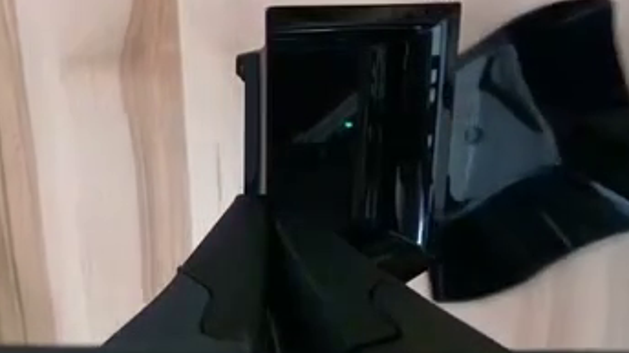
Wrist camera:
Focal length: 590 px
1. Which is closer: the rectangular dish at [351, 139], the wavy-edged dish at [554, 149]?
The closer one is the rectangular dish.
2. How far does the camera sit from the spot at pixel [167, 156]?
Looks like 22.0 cm.
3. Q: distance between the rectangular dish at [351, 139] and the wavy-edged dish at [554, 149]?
About 14.1 cm, straight-line.
